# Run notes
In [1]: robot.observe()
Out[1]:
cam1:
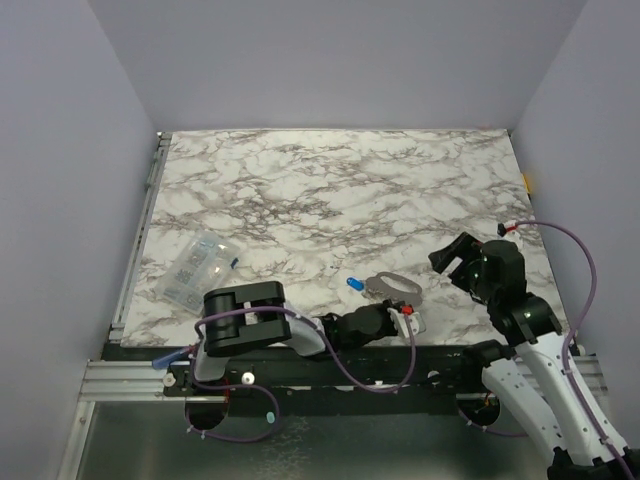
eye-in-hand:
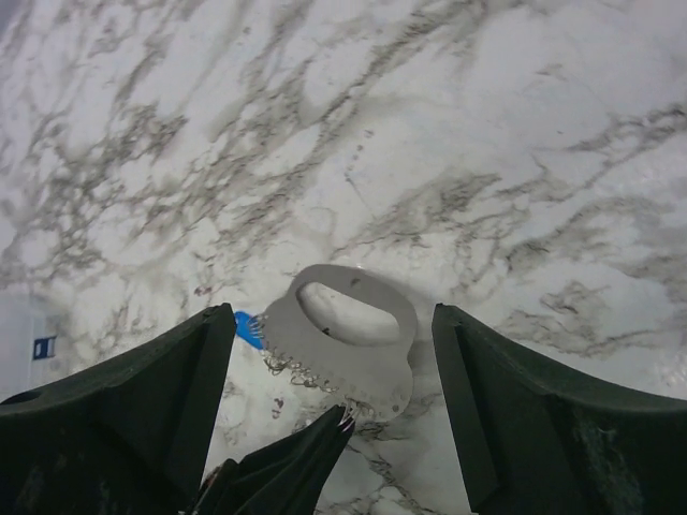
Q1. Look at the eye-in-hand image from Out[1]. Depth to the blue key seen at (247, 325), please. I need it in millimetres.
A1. Approx. 371 millimeters

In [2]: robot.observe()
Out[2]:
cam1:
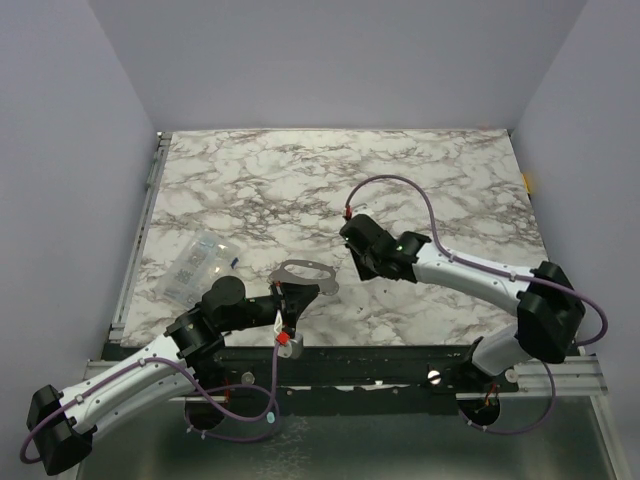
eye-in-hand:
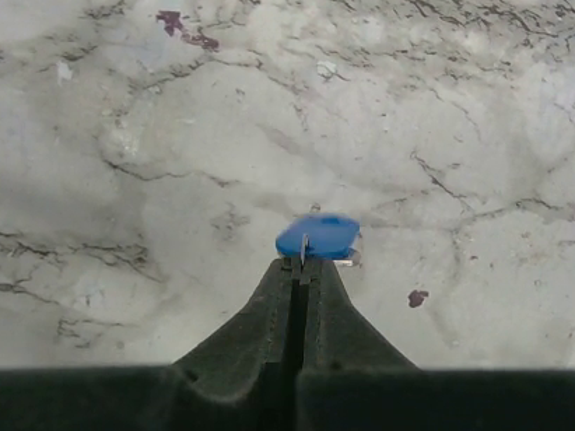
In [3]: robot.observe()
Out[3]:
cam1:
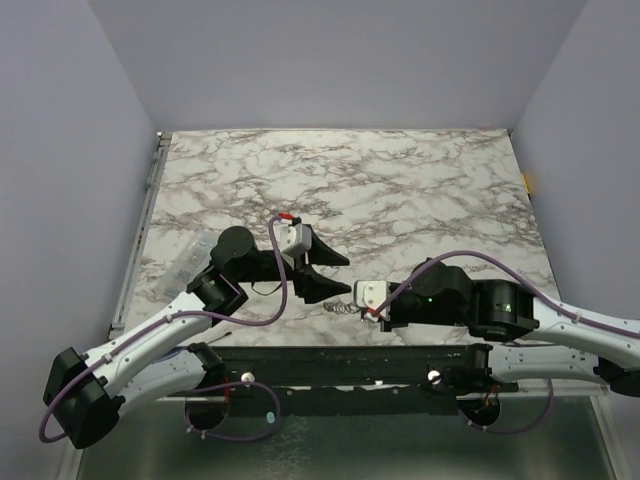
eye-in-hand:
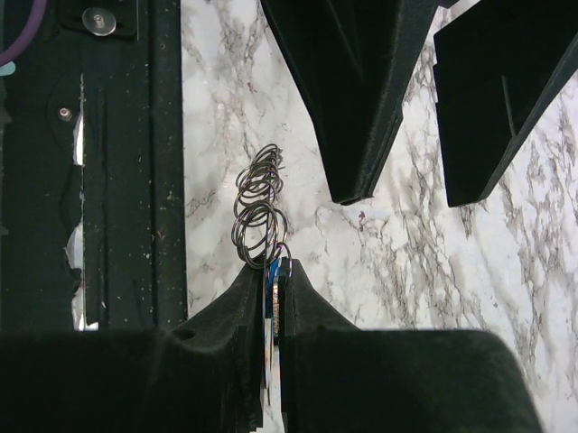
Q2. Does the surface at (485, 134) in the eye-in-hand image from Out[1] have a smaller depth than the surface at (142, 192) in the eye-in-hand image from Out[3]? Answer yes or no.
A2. Yes

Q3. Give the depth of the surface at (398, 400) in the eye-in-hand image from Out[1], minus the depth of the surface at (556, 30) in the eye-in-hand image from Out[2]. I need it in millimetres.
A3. 58 millimeters

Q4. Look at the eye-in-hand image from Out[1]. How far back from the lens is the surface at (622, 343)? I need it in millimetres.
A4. Approx. 229 millimeters

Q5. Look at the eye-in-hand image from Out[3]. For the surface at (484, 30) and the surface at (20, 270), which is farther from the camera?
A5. The surface at (20, 270)

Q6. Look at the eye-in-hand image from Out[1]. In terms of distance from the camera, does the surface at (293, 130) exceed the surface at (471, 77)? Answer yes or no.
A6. Yes

